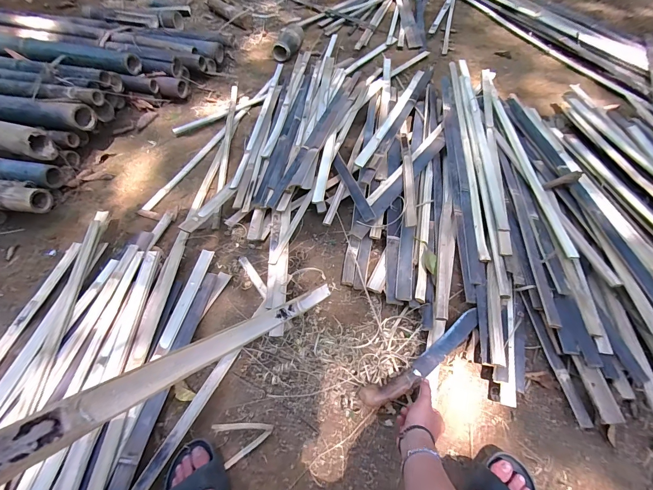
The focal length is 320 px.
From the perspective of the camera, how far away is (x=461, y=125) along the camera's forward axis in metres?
1.076

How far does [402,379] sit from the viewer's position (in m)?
0.636

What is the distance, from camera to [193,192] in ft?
3.572

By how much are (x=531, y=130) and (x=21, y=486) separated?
5.148 feet

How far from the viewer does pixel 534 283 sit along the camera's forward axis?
28.72 inches

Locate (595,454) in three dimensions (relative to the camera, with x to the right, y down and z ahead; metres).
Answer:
(0.513, 0.399, 0.608)

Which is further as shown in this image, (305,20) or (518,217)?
(305,20)

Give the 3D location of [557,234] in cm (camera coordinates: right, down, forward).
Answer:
(57.7, -2.6, 79.8)

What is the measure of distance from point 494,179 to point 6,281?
4.671 feet

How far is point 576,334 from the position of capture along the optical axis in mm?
660

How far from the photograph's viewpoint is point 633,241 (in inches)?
29.47

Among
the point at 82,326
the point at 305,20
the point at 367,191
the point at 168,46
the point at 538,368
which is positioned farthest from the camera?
the point at 305,20

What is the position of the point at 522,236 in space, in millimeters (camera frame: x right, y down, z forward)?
(496, -22, 811)

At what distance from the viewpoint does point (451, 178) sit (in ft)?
3.122

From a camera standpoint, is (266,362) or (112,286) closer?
(266,362)

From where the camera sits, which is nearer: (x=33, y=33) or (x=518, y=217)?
(x=518, y=217)

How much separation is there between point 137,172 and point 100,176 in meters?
0.127

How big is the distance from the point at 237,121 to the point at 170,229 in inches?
22.42

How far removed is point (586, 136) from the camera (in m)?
0.971

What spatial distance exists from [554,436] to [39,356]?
1112 millimetres

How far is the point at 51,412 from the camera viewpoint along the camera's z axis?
25.4cm

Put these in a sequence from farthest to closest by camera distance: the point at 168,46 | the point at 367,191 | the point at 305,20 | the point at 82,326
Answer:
1. the point at 305,20
2. the point at 168,46
3. the point at 367,191
4. the point at 82,326

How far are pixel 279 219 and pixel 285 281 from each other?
0.706 ft
